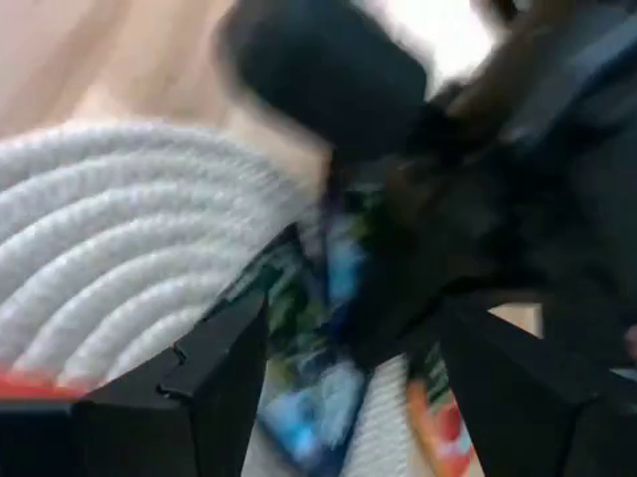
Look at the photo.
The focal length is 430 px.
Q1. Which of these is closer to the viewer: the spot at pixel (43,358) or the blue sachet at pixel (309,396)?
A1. The spot at pixel (43,358).

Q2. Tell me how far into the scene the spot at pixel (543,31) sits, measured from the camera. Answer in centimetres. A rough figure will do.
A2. 11 centimeters.

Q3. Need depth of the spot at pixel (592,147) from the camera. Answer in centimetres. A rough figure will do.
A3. 10 centimeters.

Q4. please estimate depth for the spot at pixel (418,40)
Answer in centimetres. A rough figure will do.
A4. 28 centimeters.

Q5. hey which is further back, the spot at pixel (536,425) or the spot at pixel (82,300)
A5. The spot at pixel (82,300).

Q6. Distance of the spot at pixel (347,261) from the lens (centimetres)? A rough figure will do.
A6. 17 centimeters.

